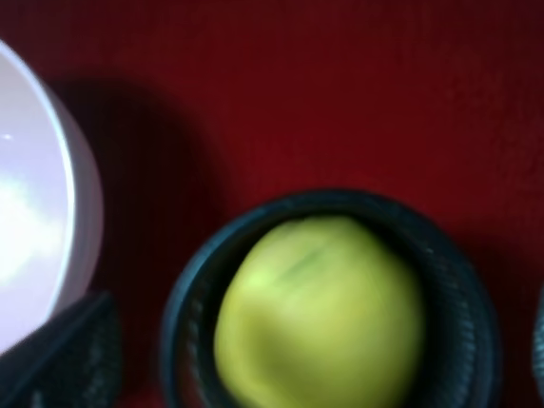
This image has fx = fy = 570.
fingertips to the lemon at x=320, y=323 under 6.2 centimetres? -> Yes
